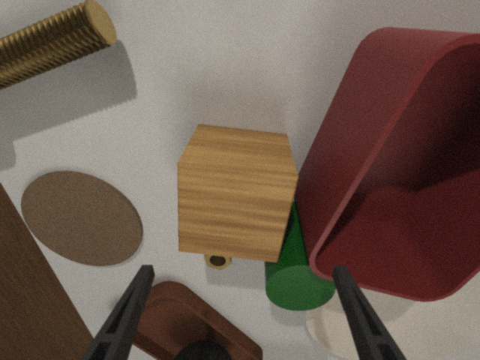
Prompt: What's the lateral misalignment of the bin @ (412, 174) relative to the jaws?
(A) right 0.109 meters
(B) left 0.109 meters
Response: A

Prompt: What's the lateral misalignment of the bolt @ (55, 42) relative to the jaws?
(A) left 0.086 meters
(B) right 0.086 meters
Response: A

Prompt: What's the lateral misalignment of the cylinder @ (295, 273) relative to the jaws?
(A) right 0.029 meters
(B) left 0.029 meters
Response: A

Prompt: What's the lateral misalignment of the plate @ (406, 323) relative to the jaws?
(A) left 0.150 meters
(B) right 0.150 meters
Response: B

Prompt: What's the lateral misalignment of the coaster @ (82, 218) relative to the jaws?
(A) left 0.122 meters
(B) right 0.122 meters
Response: A

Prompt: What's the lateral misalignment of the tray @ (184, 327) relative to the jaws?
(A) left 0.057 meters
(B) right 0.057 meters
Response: A

